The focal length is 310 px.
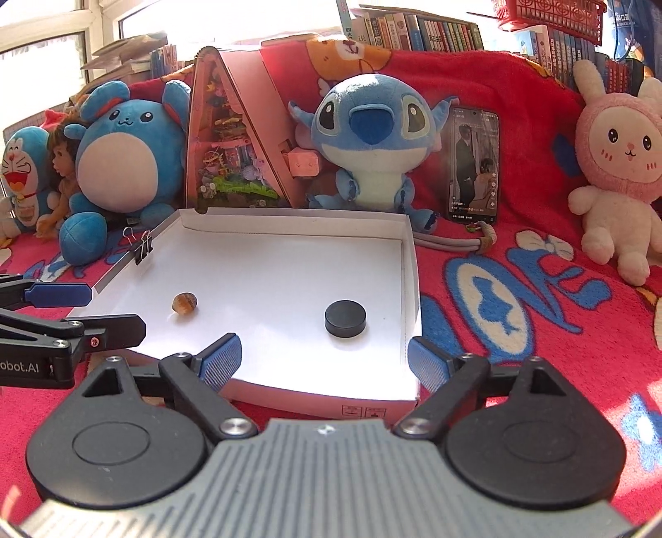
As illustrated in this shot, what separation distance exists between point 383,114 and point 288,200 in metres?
0.16

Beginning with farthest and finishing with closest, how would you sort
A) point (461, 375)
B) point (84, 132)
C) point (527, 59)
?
point (84, 132) > point (527, 59) > point (461, 375)

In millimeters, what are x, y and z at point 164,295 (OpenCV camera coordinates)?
(-167, 32, 283)

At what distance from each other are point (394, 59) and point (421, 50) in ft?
0.23

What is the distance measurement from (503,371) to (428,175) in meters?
0.36

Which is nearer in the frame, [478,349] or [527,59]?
[478,349]

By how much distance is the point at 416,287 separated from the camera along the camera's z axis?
238mm

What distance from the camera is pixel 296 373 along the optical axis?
0.21 metres

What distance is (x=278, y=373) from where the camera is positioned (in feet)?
0.70

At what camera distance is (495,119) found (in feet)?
1.14

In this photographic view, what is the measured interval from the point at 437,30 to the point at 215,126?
1.215 feet

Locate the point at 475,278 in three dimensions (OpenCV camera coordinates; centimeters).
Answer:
(14.9, 1.4, 28.5)

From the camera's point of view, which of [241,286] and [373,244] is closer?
[241,286]

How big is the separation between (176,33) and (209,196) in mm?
400

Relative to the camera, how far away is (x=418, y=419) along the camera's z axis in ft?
0.19

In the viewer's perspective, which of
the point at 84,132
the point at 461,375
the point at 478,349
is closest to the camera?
the point at 461,375

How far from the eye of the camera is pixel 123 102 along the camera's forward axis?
354 millimetres

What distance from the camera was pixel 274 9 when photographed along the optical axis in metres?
0.51

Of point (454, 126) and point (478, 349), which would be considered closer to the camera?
point (478, 349)

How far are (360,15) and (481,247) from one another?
1.302 ft

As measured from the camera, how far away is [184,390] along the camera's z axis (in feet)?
0.22

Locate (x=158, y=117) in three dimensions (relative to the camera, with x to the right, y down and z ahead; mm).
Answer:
(-244, -212, 362)

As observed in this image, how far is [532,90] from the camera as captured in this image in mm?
304
